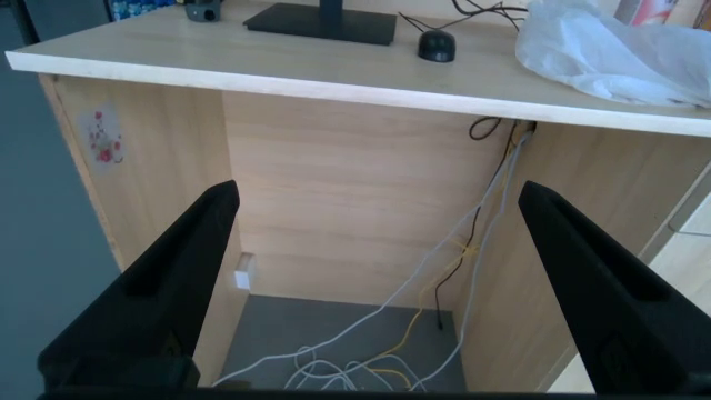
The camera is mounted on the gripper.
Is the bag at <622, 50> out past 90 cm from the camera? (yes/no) No
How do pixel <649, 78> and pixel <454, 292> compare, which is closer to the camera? Pixel <649, 78>
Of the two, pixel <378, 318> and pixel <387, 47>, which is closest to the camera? Pixel <387, 47>
